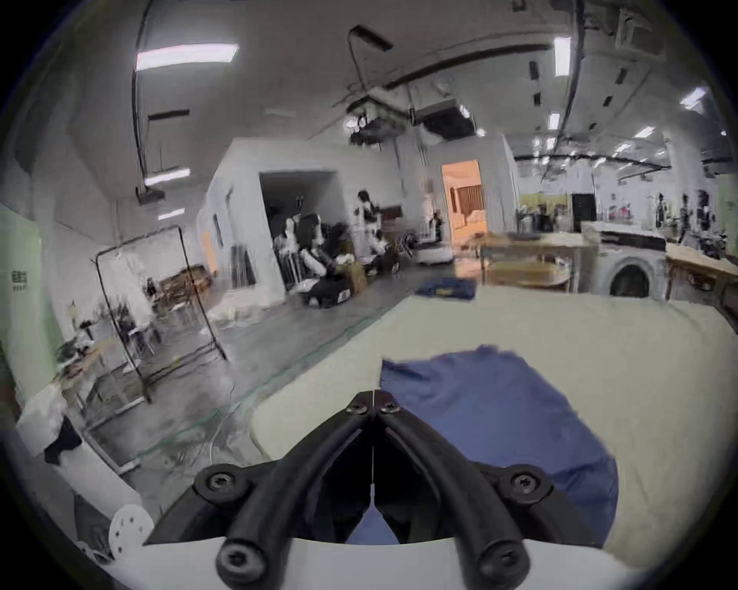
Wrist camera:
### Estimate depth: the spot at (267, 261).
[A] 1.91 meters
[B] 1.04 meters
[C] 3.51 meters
[C]

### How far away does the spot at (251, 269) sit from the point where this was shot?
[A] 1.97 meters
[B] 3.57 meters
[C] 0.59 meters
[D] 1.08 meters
[B]

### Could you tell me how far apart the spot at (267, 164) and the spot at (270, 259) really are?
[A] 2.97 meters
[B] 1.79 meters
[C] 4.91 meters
[B]

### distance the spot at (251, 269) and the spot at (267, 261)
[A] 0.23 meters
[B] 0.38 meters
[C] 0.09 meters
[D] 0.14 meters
[B]

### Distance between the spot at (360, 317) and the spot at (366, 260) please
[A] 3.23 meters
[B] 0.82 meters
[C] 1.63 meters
[C]

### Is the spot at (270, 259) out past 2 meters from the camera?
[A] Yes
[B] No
[A]

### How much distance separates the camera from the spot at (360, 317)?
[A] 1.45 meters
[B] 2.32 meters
[B]

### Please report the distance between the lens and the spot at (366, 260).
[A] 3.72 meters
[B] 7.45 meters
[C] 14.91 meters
[A]

